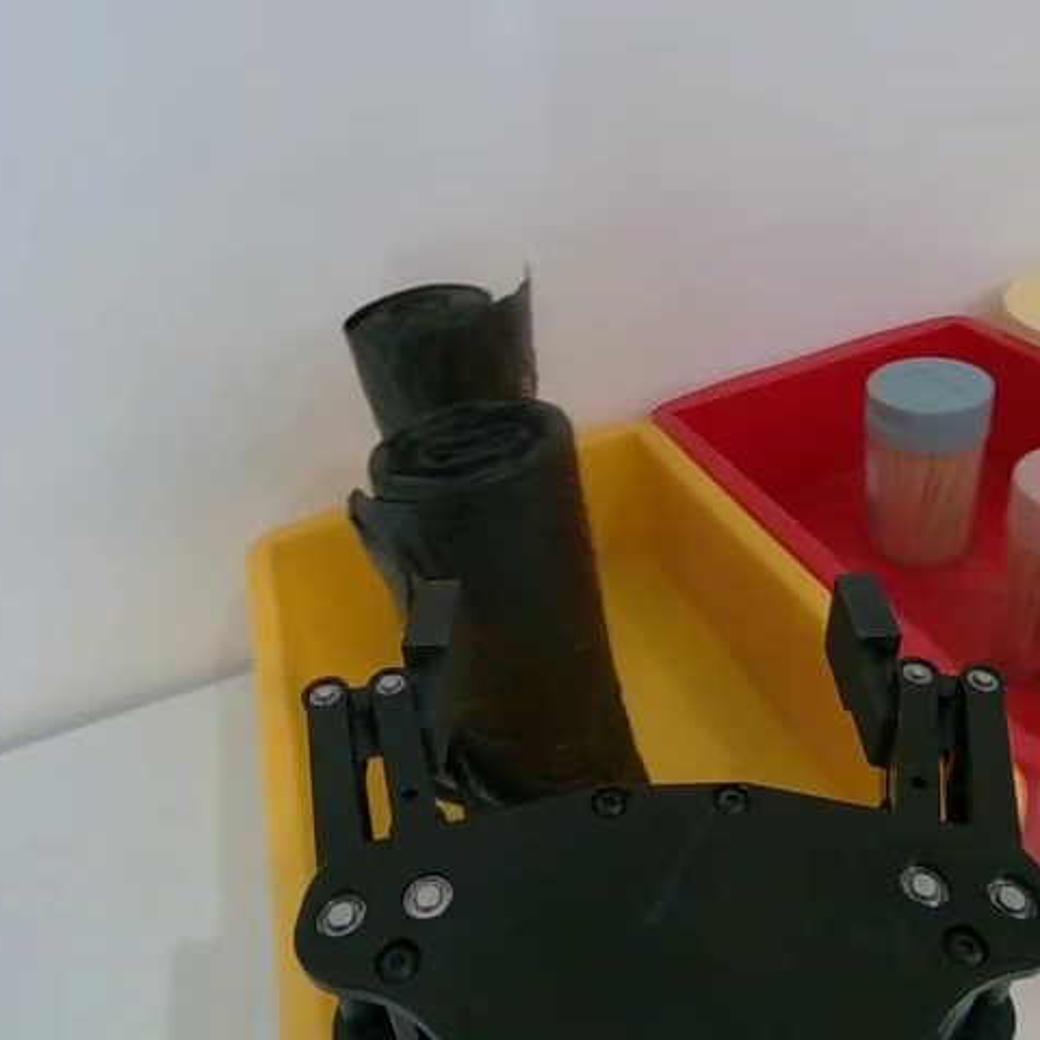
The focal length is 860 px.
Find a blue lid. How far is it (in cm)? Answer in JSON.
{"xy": [926, 401], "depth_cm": 34.6}
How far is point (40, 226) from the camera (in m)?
0.293
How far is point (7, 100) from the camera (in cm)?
27.4
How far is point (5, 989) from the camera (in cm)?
27.9
